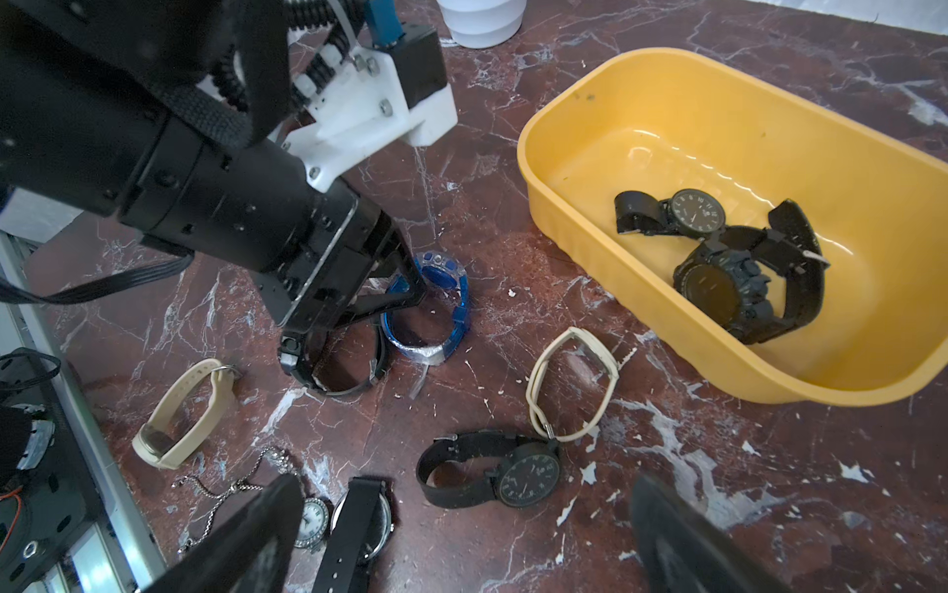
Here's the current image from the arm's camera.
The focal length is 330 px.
If one arm comes in from the left edge of the photo and another from the right, which arm is nearer to the storage box @ [641, 92], left or right? Format: JSON
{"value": "right"}
Which way should I slide the picture under the crop box to centre the storage box @ [641, 92], left or right? Format: JSON
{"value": "left"}
In pixel coordinates where y counts downward from the top row, which of the black-strapped watch @ [364, 518] or the black looped watch @ [333, 369] has the smaller y value? Format: JSON
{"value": "the black looped watch"}
